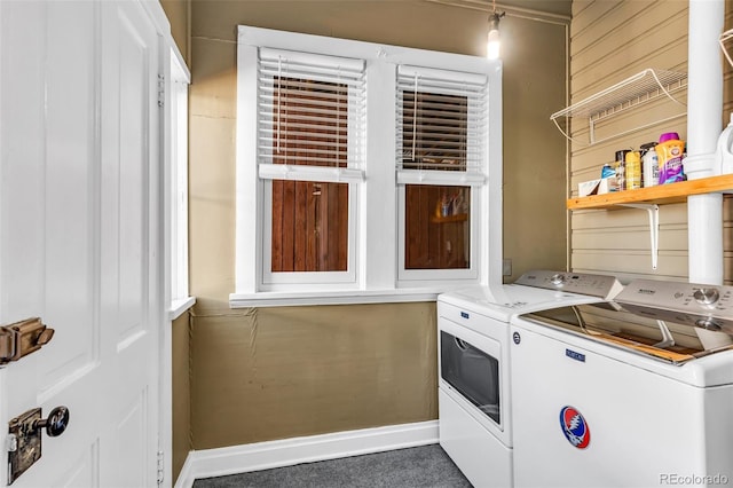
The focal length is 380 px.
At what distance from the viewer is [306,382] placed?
211cm

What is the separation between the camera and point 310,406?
2.11 meters

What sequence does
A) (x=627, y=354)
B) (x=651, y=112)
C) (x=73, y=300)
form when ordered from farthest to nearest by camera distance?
(x=651, y=112) > (x=627, y=354) > (x=73, y=300)

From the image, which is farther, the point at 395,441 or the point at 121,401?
the point at 395,441

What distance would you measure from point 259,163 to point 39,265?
1398 mm

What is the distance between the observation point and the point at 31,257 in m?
0.70

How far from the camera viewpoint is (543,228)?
98.7 inches

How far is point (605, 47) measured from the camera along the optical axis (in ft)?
7.48

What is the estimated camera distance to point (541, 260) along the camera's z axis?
8.22ft

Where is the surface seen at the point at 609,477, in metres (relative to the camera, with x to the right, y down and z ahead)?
(0.72, 0.69, 1.12)

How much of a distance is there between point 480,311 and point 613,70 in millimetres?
1682

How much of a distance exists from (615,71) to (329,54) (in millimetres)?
1665

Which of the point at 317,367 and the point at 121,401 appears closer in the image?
the point at 121,401

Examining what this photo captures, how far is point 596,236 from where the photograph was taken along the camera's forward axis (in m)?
2.36

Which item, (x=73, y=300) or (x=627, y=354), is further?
(x=627, y=354)

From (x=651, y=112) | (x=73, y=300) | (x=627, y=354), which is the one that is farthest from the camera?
(x=651, y=112)

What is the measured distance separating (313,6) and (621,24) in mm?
1760

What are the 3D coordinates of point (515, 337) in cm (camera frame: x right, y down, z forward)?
(61, 38, 154)

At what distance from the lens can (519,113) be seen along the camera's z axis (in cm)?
246

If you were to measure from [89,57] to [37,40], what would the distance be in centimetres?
22

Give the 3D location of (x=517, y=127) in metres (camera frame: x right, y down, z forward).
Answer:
(0.98, -0.75, 2.46)

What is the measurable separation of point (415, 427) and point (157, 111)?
209cm

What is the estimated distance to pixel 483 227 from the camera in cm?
240
